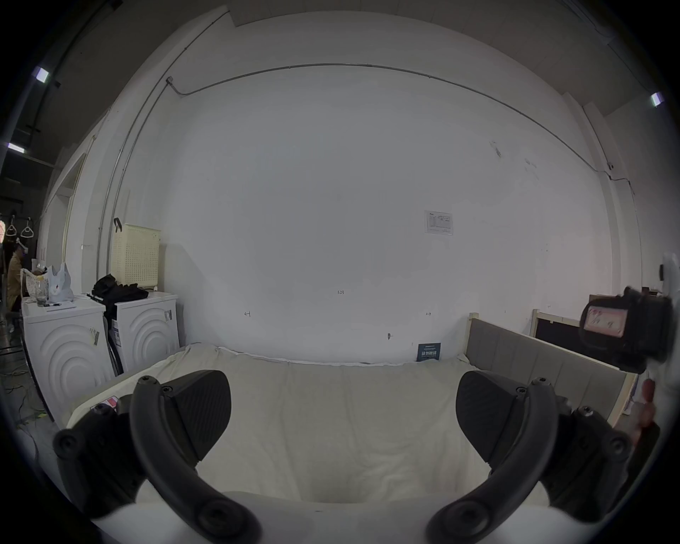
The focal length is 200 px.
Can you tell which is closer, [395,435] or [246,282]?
[395,435]

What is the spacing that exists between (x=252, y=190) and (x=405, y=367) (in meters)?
1.587

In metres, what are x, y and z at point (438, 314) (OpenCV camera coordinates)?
(0.682, 0.290, 1.287)

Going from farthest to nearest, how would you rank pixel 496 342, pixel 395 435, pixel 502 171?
pixel 502 171 → pixel 496 342 → pixel 395 435

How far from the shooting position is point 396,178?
1288 mm

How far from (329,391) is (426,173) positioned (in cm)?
153.0

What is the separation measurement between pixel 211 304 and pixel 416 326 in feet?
4.855

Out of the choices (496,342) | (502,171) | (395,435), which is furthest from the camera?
(502,171)

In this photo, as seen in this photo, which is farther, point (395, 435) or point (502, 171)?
point (502, 171)

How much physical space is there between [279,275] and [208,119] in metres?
1.714

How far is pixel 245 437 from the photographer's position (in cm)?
47.8

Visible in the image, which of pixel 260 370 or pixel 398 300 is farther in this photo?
pixel 398 300

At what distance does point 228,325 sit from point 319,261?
814 mm

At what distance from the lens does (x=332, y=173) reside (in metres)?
1.288

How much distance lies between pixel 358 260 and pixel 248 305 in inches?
31.70

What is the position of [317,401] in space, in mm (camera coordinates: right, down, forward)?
(-99, 568, 773)

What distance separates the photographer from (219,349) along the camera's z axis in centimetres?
113.8

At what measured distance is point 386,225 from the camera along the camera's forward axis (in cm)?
128.9

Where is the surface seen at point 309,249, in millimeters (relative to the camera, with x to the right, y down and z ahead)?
(-198, -152, 1289)

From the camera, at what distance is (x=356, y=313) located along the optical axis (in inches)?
50.68

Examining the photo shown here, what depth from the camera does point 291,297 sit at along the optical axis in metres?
1.289

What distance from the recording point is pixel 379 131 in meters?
1.285

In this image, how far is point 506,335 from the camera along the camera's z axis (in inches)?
31.98
